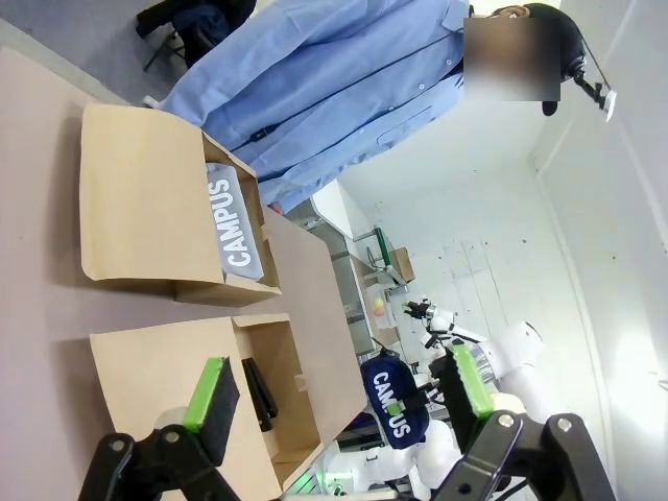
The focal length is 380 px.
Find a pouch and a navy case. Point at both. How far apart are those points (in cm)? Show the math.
Pouch: at (235, 223), depth ≈ 54.1 cm
Navy case: at (396, 391), depth ≈ 75.0 cm
Difference in the image plane ≈ 43.0 cm
Depth difference = 75.0 - 54.1 = 20.9 cm
Total distance = √(difference in the image plane² + depth difference²) = √(43.0² + 20.9²) = 47.8 cm
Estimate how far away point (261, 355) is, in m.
0.624
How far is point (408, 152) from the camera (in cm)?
310.1
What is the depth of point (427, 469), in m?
0.918
